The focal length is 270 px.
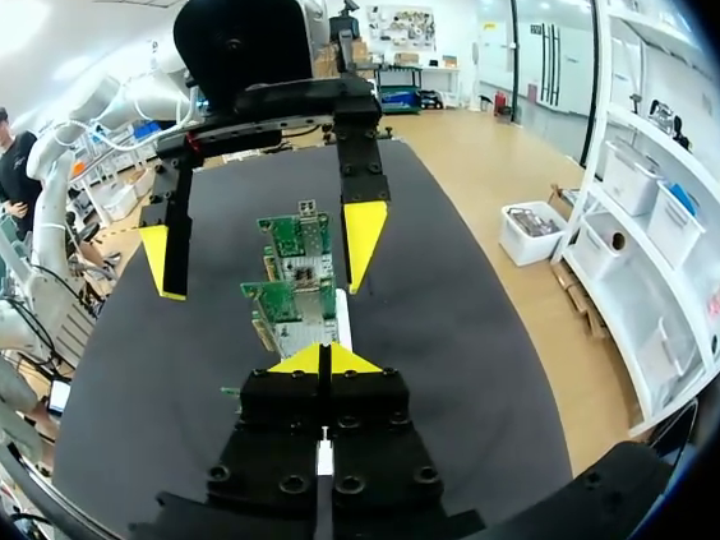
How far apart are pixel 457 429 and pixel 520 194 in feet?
6.96

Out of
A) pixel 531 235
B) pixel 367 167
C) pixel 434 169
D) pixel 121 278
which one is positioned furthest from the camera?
pixel 434 169

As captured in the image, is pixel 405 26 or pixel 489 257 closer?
pixel 489 257

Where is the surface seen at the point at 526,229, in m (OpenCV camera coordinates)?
(0.916, -0.203, 1.264)

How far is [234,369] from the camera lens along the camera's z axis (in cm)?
27.9

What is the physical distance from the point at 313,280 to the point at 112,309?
457 millimetres

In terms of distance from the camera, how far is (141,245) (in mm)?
469

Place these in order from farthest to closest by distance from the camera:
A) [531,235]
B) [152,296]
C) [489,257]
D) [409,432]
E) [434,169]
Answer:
[434,169] → [489,257] → [531,235] → [152,296] → [409,432]

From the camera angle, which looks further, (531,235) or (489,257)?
(489,257)

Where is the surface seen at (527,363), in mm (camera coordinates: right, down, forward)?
(194, 110, 254)

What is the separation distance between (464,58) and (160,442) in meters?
4.92

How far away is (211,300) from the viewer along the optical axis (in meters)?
0.36

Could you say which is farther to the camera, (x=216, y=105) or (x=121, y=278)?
(x=121, y=278)

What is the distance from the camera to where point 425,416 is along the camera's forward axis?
0.769 feet

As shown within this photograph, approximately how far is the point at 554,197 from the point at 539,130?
2.44 meters

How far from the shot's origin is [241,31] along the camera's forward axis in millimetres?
77

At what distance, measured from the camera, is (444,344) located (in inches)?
11.41

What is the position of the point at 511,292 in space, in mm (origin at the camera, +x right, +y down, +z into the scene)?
(774, 129, 1224)

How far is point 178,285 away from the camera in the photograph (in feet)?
0.38

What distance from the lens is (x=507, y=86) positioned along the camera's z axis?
302.0 centimetres

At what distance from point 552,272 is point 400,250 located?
137.0cm

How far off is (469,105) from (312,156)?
4268mm

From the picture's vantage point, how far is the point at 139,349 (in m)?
0.29
